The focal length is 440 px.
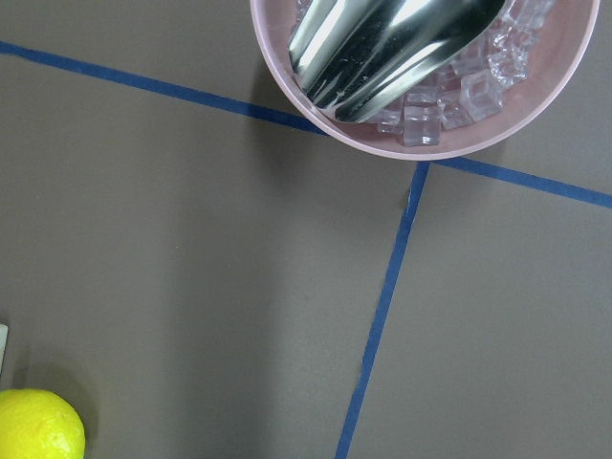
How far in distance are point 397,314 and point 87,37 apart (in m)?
0.34

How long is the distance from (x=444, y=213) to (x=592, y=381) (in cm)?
18.7

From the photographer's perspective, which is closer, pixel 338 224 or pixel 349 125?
pixel 349 125

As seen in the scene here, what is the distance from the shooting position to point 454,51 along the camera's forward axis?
0.870 feet

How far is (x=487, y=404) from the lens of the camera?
0.37 metres

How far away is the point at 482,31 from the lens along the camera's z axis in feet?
0.85

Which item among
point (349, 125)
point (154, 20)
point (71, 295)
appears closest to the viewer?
point (349, 125)

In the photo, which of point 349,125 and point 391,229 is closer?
point 349,125

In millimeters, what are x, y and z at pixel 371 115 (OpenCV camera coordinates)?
(42, -74, 289)

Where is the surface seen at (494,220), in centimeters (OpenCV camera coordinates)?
(15.1, -0.6, 35.7)

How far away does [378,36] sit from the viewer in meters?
0.28

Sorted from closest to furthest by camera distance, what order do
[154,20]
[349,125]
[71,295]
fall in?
[349,125]
[154,20]
[71,295]

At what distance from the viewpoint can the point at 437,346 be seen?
36.8 cm

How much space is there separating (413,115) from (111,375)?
1.078 ft

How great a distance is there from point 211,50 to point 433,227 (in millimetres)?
229

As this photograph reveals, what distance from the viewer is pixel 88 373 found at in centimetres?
38.5

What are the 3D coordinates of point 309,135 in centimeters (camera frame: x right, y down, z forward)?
(0.2, -7.5, 35.8)

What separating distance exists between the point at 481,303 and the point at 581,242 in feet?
0.31

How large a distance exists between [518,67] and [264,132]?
18.9cm

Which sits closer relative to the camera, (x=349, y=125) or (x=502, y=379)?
(x=349, y=125)

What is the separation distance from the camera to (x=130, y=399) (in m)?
0.39

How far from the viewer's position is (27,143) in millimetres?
370

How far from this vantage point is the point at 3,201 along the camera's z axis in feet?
1.23
